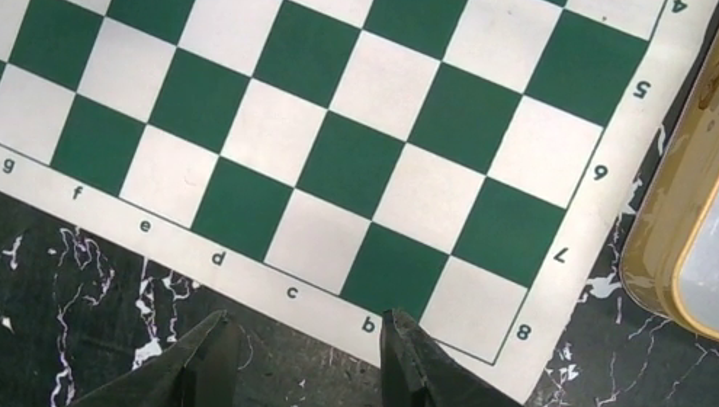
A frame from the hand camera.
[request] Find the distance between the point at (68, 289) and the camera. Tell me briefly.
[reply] Along the camera's viewing axis, the point at (68, 289) is 29.1 cm out.
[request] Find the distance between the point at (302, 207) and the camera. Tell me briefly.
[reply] Along the camera's viewing axis, the point at (302, 207) is 27.9 cm out.
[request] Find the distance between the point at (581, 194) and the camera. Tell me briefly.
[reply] Along the camera's viewing axis, the point at (581, 194) is 26.9 cm out.
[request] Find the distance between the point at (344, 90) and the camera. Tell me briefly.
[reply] Along the camera's viewing axis, the point at (344, 90) is 27.7 cm out.
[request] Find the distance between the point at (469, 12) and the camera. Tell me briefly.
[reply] Along the camera's viewing axis, the point at (469, 12) is 27.2 cm out.
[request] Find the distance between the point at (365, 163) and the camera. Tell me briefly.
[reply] Along the camera's viewing axis, the point at (365, 163) is 27.7 cm out.
